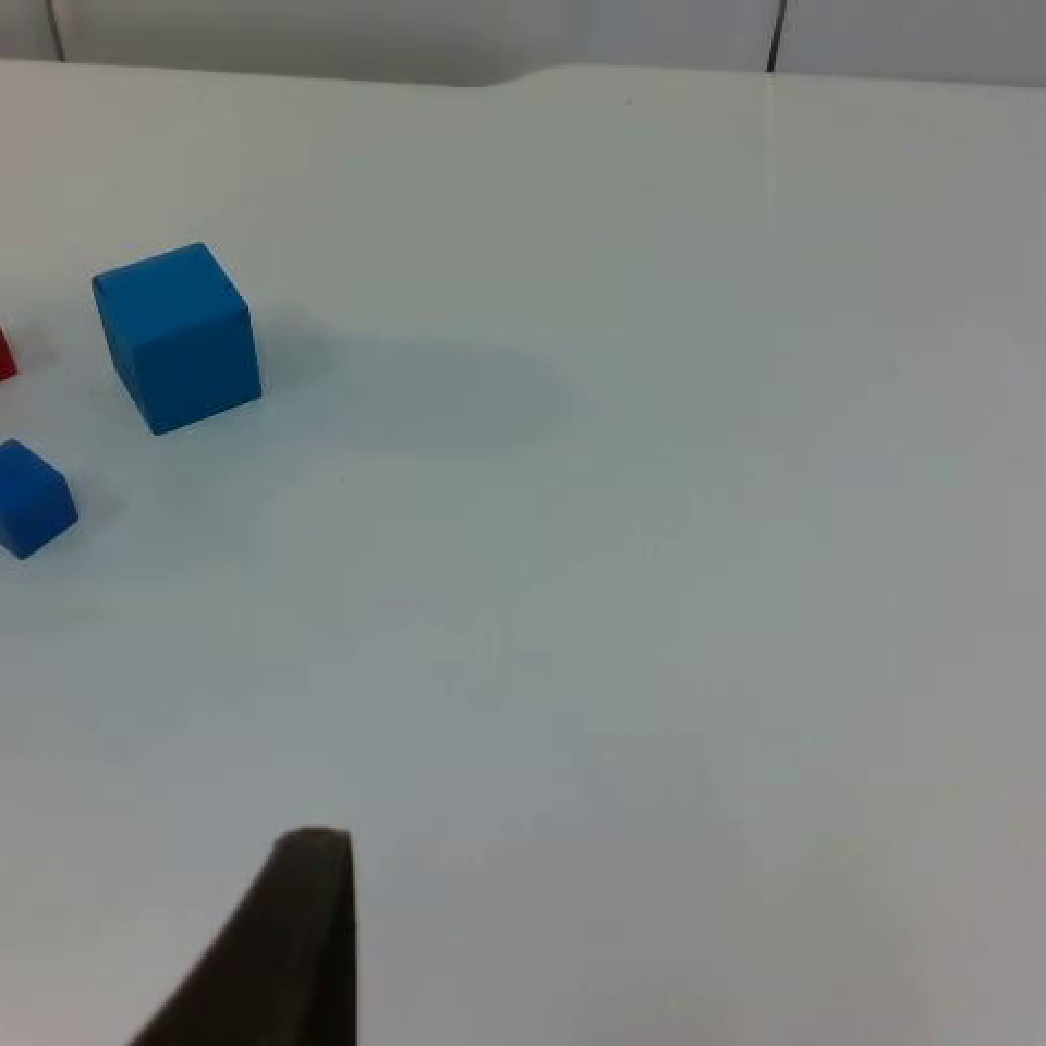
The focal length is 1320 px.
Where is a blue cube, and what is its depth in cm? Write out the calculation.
Pixel: (175, 317)
Opposite edges: (154, 257), (207, 414)
Size in the image = √((207 - 154)² + (414 - 257)²) = 166 px
Real size ≈ 6.6 cm
Depth = focal length · real size / size in the image = 1320 · 6.6 / 166 = 52.5 cm
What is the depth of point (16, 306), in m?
0.608
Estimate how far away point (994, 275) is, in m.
0.609
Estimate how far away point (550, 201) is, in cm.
65.5
